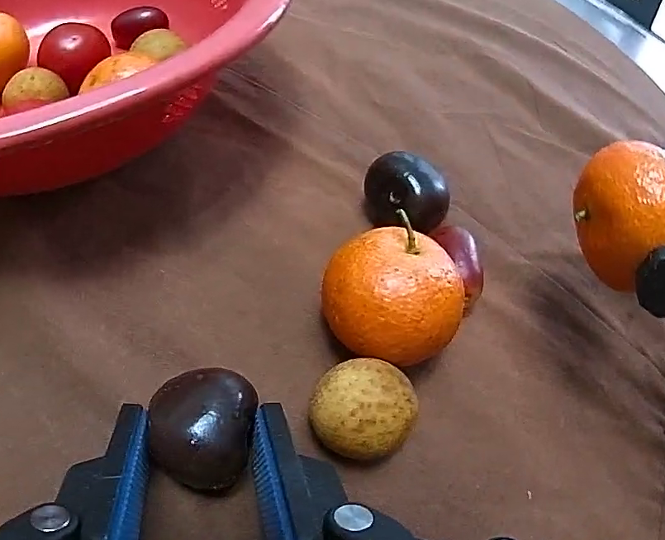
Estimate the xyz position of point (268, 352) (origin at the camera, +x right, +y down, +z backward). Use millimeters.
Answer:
(-17, 23, -140)

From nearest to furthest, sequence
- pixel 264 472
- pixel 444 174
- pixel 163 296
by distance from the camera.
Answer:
1. pixel 264 472
2. pixel 163 296
3. pixel 444 174

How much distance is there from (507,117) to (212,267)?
0.518 ft

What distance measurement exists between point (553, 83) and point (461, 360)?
18.6 cm

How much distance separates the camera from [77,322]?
13.3cm

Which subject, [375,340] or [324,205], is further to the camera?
[324,205]

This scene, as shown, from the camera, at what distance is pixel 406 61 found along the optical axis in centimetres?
23.6

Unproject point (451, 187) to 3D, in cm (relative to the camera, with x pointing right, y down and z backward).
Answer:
(4.6, -3.1, -18.9)

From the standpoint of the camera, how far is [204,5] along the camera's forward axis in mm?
202

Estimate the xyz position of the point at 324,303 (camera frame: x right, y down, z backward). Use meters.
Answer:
(-0.002, 0.009, -0.134)

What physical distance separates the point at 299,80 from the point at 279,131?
3.7cm

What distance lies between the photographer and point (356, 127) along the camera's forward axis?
20.0cm

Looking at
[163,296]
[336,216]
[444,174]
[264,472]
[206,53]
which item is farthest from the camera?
[444,174]

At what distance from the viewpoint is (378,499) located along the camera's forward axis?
0.122 meters

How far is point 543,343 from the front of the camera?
0.158 meters

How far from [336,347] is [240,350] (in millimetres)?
27

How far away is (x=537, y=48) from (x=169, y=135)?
9.19 inches

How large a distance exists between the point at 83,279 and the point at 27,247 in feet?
0.082

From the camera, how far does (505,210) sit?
188mm

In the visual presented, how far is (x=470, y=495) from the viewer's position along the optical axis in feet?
0.416

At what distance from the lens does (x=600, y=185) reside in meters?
0.117

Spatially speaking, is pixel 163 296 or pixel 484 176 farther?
pixel 484 176

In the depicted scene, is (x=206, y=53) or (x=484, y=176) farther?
(x=484, y=176)
